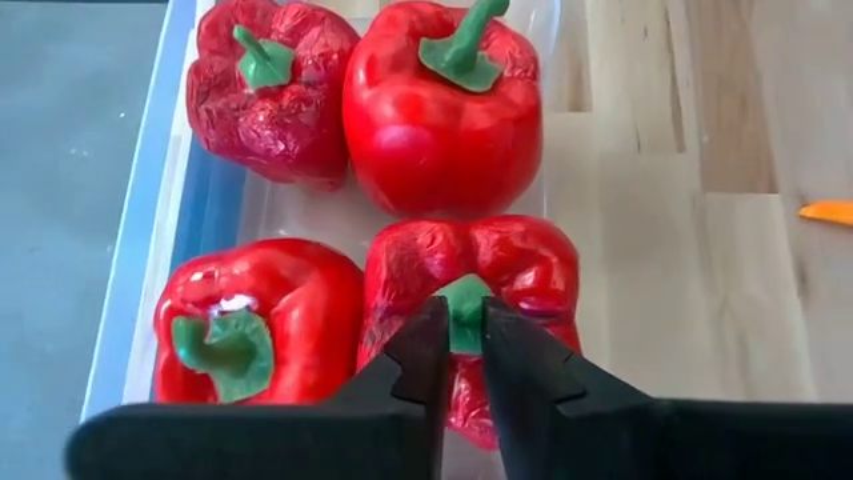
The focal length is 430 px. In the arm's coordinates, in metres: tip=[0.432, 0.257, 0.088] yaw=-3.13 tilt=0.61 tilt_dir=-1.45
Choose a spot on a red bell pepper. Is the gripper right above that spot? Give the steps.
Red bell pepper: pixel (259, 307)
Where the gripper would land: (468, 336)
Gap right in the image ~ -0.061 m
Gap up in the image ~ 0.005 m
Image right, in the arm's axes = (cos(yaw), sin(yaw)) = (cos(-3.13), sin(-3.13)) = (-1.000, -0.012)
Image up, in the arm's axes = (-sin(yaw), cos(yaw)) = (0.012, -1.000)
Move = gap right * image right + gap up * image up = -0.061 * (-1.000, -0.012) + 0.005 * (0.012, -1.000) = (0.061, -0.004) m
Target = tip + move = (0.432, 0.257) + (0.061, -0.004) = (0.493, 0.253) m
Length of the move = sqrt(0.061**2 + (-0.004)**2) = 0.061 m
Lined up (within 0.02 m)? 0.061 >= 0.02, so no
